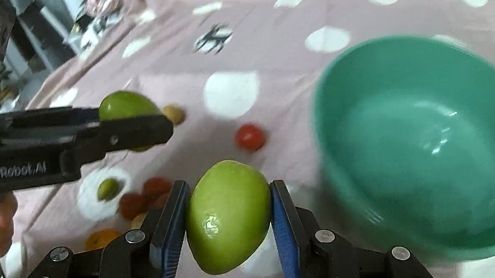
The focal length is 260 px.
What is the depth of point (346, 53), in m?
0.201
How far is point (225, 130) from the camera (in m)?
0.290
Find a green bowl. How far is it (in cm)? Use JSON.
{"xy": [433, 152], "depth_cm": 18.9}
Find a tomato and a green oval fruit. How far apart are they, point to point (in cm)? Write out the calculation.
Tomato: at (250, 137), depth ≈ 24.8 cm
Green oval fruit: at (229, 207), depth ≈ 9.7 cm
Gap across the image ≈ 2.7 cm
Depth gap = 24.8 - 9.7 = 15.1 cm
Straight-line distance = √(gap across the image² + depth gap²) = √(2.7² + 15.1²) = 15.3 cm
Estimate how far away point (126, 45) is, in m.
0.544
